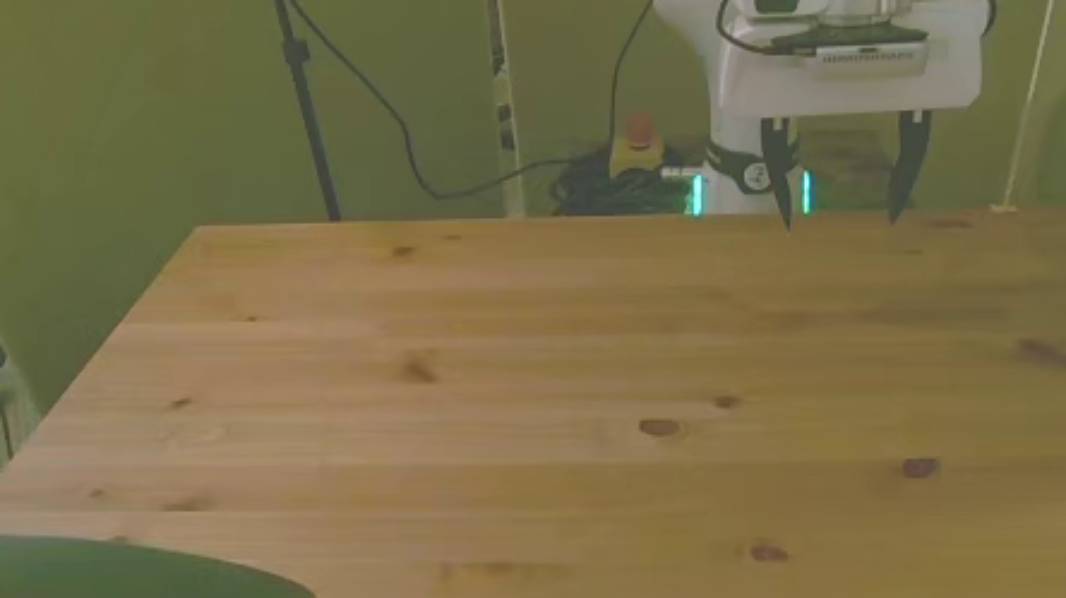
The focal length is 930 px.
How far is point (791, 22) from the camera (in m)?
0.673
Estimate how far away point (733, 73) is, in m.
0.697
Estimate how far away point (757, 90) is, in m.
0.706
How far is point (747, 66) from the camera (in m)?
0.698
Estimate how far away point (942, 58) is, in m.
0.690
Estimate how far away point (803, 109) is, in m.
0.712
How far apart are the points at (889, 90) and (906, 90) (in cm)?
1.3
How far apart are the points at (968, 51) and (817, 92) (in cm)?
11.2
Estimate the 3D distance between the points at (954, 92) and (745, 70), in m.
0.158
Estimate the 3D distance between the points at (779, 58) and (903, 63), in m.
0.092
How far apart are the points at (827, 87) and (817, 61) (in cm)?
2.1
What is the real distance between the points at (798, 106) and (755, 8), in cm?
8.7
